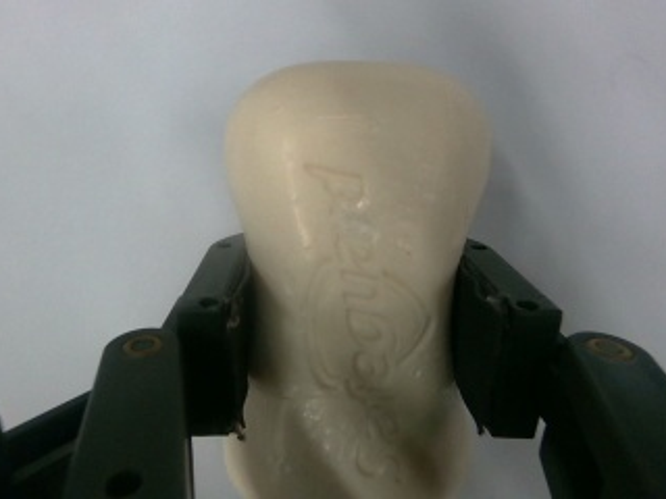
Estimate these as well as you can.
Which has the larger distance to the camera, the spot at (63, 435) or the spot at (82, 302)?
spot at (82, 302)
Could you check which is nearer to the camera, the spot at (286, 325) or the spot at (538, 146)?
spot at (286, 325)
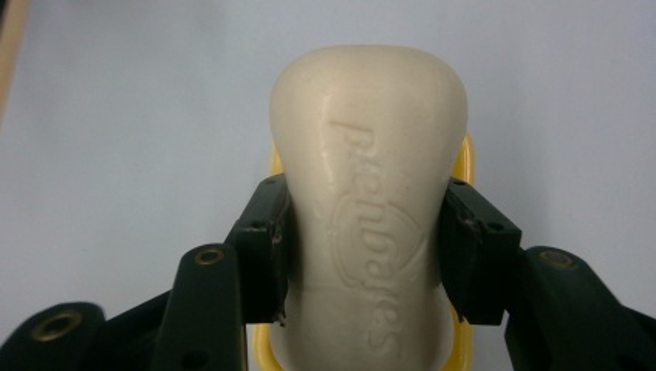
Which has the larger distance to the camera, the spot at (113, 76) or the spot at (339, 147)?
spot at (113, 76)
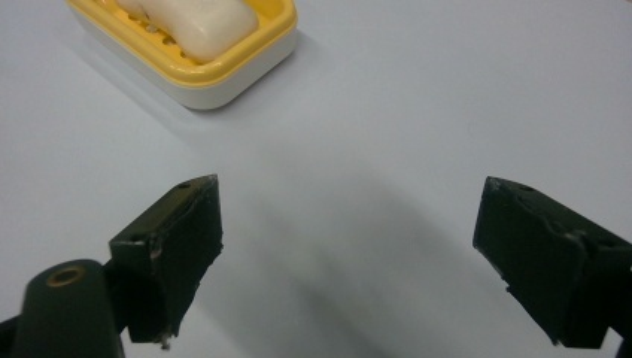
Which has the larger distance to the camera, the spot at (61, 270) or the spot at (389, 297)?
spot at (389, 297)
